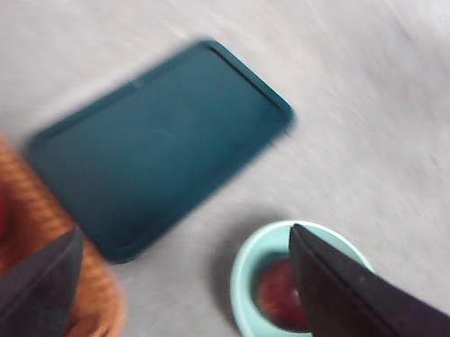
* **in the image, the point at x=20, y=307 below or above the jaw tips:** below
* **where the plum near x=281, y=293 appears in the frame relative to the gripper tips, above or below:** below
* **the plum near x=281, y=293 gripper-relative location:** 2.8 inches right, 6.0 inches down, 5.9 inches forward
